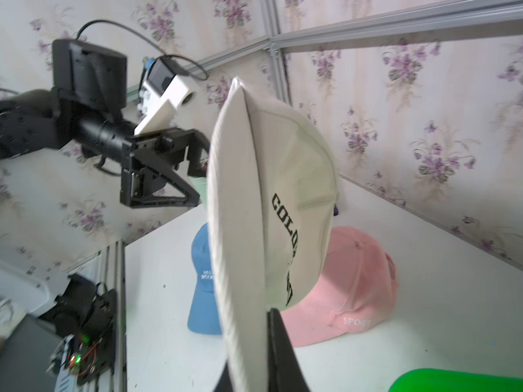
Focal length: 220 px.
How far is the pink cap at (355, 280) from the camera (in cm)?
36.9
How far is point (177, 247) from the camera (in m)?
0.673
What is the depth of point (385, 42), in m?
0.470
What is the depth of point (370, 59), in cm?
51.5
